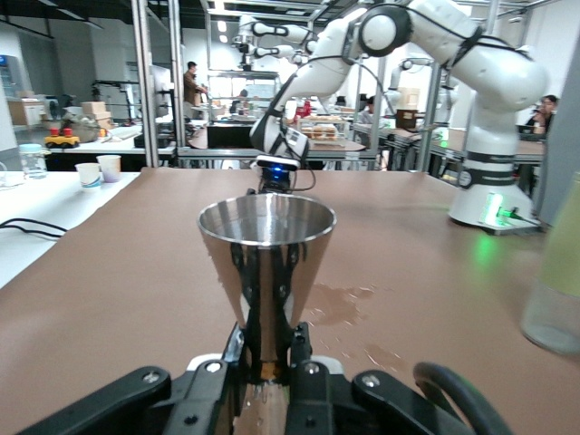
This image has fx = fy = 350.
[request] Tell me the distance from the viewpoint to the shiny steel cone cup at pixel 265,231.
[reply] approx. 13.6 cm
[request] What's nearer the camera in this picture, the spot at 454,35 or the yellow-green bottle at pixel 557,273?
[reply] the yellow-green bottle at pixel 557,273
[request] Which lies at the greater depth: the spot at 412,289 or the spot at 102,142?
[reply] the spot at 102,142
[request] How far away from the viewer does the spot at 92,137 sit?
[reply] approx. 213.9 cm
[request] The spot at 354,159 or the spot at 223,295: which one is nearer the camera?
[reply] the spot at 223,295
